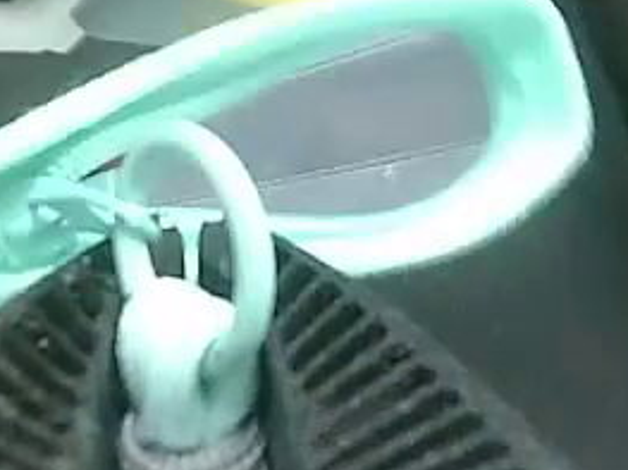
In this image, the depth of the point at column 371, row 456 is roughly 9.4 cm.
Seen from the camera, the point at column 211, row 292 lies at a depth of 12.8 cm.
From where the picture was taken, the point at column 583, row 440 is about 46.7 cm away.
